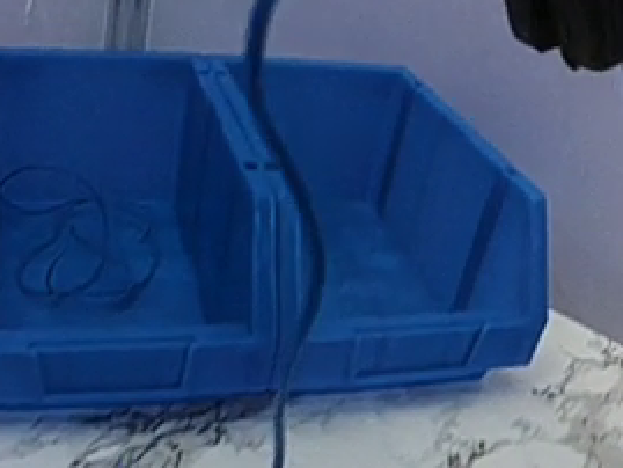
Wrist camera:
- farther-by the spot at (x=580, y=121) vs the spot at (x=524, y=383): 0.084 m
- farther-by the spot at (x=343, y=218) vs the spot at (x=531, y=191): 0.168 m
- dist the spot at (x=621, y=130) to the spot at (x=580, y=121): 0.032 m
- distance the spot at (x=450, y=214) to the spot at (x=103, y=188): 0.241 m
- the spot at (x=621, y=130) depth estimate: 0.514 m
